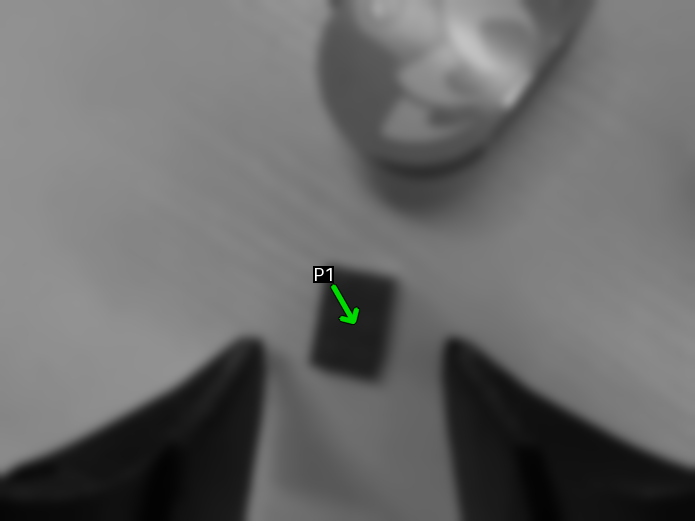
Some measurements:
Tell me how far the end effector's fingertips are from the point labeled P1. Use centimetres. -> 0.8cm.
